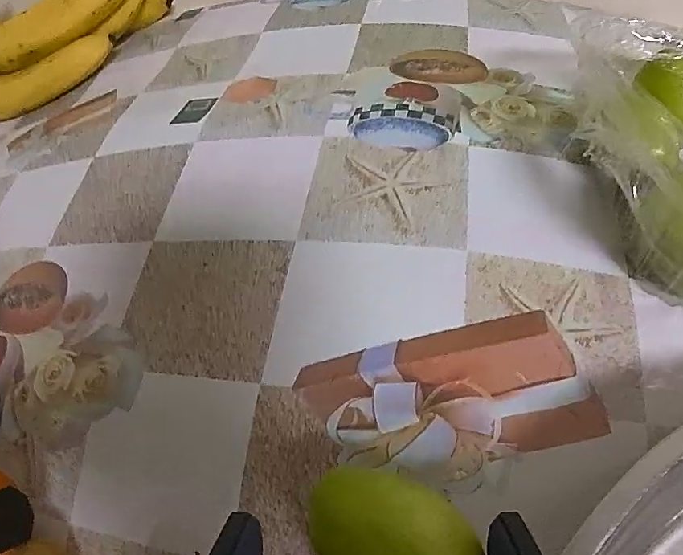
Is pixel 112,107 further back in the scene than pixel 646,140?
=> yes
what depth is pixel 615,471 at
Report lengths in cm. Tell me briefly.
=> The camera's distance to pixel 615,471 comes out to 13.2 cm.
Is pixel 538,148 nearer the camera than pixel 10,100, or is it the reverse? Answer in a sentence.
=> Pixel 538,148 and pixel 10,100 differ in depth, and the closer of them is pixel 538,148.
